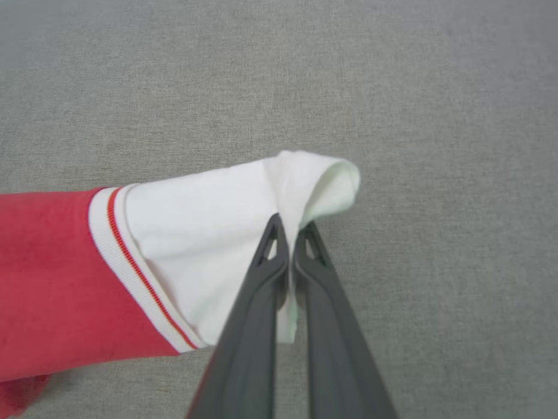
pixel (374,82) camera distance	215 millimetres.
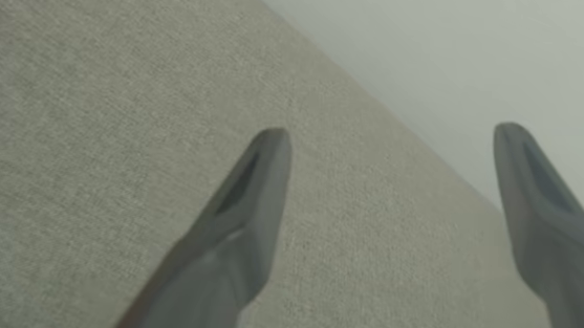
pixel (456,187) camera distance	481 millimetres.
